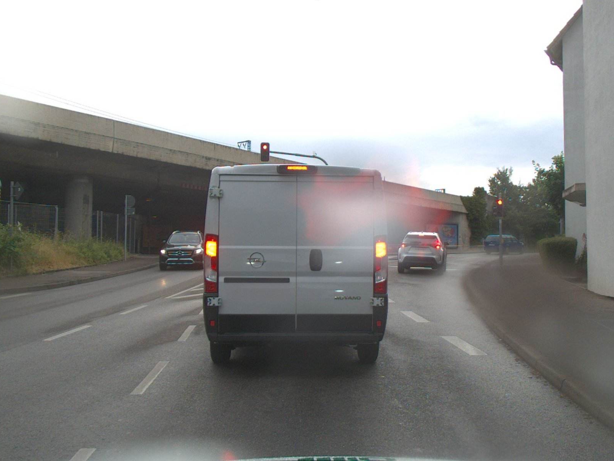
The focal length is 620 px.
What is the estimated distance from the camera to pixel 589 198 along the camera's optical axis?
15.2 m

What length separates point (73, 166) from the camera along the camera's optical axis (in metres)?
35.7

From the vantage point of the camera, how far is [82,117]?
33250 millimetres

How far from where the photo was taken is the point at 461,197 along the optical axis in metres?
71.2

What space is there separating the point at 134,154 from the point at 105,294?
69.9 ft

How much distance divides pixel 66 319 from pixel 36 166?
25.6 m

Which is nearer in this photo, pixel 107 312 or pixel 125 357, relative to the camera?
pixel 125 357

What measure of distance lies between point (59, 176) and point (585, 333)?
35.7 meters

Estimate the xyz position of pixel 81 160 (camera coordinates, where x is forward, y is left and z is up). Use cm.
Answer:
(3607, 1304, 390)

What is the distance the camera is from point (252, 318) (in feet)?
21.5

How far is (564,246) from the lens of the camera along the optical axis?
20868 millimetres

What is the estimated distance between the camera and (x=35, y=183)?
140 ft

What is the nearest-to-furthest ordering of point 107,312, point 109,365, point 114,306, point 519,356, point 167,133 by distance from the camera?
point 109,365, point 519,356, point 107,312, point 114,306, point 167,133

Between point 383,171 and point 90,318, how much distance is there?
6.93 m

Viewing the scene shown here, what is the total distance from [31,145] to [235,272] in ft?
99.2

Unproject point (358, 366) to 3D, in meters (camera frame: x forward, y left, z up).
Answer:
(6.67, -0.56, -1.39)

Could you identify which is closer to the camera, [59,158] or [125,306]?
[125,306]

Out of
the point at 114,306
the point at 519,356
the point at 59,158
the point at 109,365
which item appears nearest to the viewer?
the point at 109,365

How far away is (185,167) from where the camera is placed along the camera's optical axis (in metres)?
40.3

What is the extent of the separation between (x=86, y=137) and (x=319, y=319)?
2981 centimetres

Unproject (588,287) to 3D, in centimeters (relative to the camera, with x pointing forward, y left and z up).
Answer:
(1538, -702, -135)

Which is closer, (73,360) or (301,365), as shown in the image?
(301,365)

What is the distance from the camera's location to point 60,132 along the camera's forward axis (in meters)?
32.2
